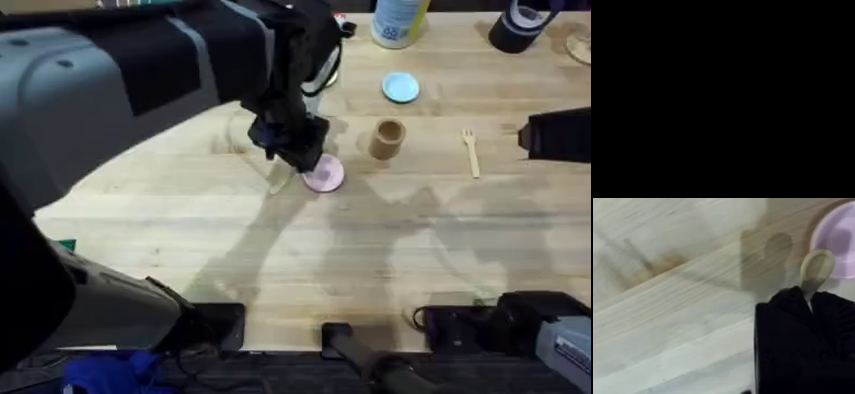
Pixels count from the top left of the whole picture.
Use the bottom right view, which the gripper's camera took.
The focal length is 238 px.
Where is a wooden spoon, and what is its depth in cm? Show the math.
Location: (815, 270)
Edge pixels: (801, 263), (825, 282)
Span in the image = √((825 − 801)² + (282 − 263)²) = 31 px
Real span ≈ 2.3 cm
Depth = focal length × real span ÷ span in the image = 238 × 2.3 ÷ 31 = 17.7 cm
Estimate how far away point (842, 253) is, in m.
0.24
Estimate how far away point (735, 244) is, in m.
0.23
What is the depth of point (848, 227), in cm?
22.4
